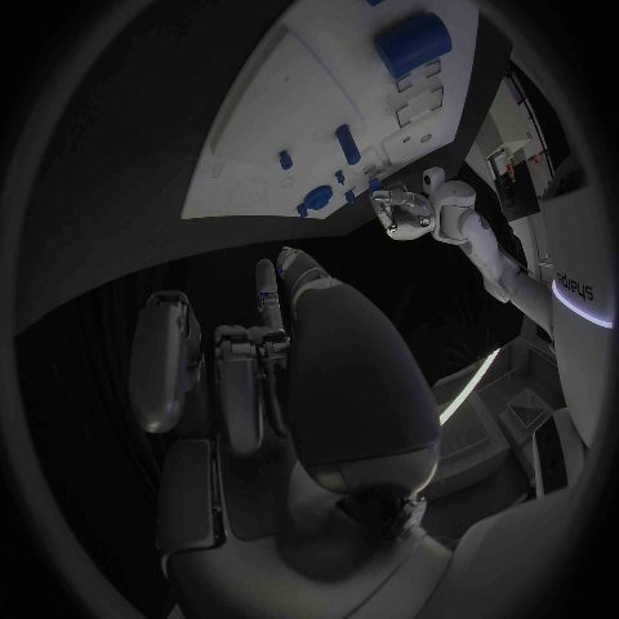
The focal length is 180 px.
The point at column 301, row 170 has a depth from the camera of 23.0 centimetres.
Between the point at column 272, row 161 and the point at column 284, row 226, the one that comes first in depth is the point at column 272, row 161.
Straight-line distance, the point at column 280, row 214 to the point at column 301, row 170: 12.0 centimetres.
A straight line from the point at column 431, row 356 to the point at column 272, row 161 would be 127.7 centimetres long.
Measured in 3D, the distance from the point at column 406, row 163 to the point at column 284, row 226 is 31.9 centimetres.
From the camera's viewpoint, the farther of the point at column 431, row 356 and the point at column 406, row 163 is the point at column 431, row 356.
